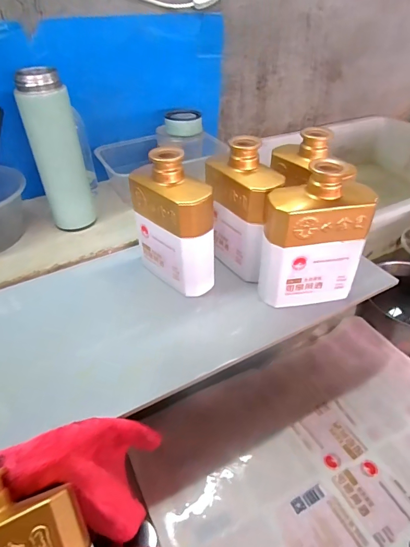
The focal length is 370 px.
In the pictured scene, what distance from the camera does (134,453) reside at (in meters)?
0.421

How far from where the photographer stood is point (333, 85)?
839 millimetres

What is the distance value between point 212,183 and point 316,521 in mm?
382

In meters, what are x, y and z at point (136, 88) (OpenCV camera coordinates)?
(-0.117, -0.317, 0.627)

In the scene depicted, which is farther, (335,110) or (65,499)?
(335,110)

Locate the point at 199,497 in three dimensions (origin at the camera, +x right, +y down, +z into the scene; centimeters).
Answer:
(-0.6, 24.1, 39.5)

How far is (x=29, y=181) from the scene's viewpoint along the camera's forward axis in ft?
1.812

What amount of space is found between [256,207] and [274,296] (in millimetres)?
105

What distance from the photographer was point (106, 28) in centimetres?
54.2

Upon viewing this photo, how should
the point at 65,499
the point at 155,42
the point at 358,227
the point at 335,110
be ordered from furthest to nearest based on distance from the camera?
the point at 335,110 → the point at 155,42 → the point at 358,227 → the point at 65,499

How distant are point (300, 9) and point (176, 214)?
0.565 metres

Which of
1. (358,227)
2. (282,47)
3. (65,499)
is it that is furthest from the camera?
(282,47)

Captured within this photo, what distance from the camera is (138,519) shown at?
339mm

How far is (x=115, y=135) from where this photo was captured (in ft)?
2.092

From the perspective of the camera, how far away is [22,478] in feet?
0.922

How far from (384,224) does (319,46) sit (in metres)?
0.401

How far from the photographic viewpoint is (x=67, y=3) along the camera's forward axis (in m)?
0.499

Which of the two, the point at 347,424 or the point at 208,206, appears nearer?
the point at 208,206

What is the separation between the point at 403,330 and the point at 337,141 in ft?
2.002

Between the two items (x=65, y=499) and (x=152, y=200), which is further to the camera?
(x=152, y=200)

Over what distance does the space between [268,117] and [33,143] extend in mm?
508

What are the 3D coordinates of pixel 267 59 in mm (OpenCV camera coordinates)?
(121, -416, 711)

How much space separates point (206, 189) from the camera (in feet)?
1.315
